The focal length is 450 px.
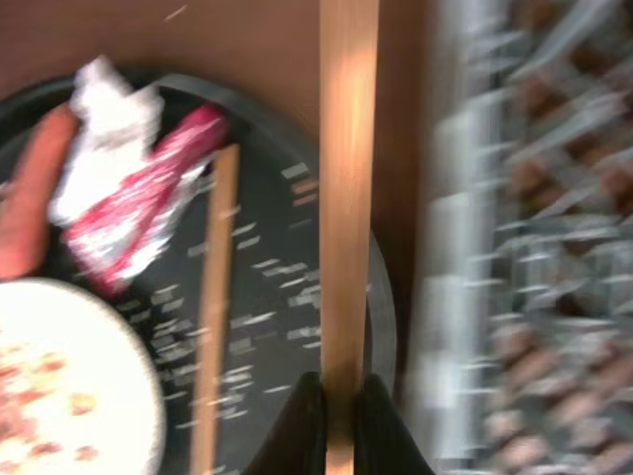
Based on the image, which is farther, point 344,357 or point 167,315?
point 167,315

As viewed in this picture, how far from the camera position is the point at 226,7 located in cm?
31.1

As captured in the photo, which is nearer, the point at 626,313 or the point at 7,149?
the point at 626,313

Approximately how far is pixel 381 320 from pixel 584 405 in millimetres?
134

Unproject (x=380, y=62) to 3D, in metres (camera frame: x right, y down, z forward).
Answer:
(0.043, -0.118, 0.298)

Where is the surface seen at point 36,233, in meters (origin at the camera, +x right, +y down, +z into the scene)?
(-0.190, -0.003, 0.307)

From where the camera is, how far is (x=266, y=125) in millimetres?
299

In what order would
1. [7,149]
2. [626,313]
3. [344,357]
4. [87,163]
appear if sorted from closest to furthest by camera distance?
[344,357] < [626,313] < [87,163] < [7,149]

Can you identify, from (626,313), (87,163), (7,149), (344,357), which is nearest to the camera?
(344,357)

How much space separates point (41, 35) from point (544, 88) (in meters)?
0.351

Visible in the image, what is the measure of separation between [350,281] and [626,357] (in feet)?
0.879

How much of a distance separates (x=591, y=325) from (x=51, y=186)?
0.361 m

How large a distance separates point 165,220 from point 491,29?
0.226 m

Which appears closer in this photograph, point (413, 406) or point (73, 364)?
point (413, 406)

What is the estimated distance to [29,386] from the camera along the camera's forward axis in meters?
0.310

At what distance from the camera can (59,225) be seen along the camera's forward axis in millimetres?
318

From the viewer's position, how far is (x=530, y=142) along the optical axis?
0.270 meters

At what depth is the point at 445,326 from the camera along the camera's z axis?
22.7cm

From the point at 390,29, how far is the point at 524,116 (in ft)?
0.349

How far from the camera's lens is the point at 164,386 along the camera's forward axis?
31.2 centimetres

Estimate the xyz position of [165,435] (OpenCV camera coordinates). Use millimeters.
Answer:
(-104, 137, 312)

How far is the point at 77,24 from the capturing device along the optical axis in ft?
1.067

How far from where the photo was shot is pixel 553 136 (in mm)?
268
